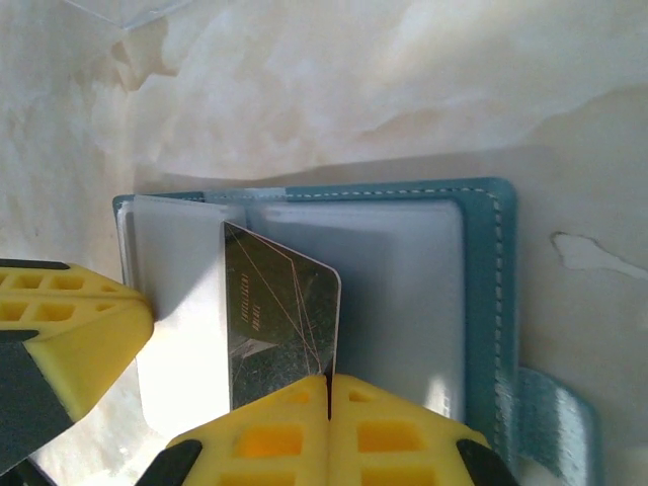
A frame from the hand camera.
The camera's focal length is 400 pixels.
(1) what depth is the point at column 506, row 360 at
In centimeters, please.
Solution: roughly 8.3 cm
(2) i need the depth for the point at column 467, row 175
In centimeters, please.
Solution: roughly 8.7 cm
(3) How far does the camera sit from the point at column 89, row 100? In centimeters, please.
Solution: roughly 17.9 cm
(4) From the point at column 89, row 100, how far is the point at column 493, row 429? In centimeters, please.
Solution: roughly 20.1 cm
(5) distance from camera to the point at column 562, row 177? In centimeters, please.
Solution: roughly 7.7 cm
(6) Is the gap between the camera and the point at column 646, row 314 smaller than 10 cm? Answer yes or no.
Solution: yes
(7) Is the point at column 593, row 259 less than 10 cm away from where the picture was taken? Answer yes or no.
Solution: yes
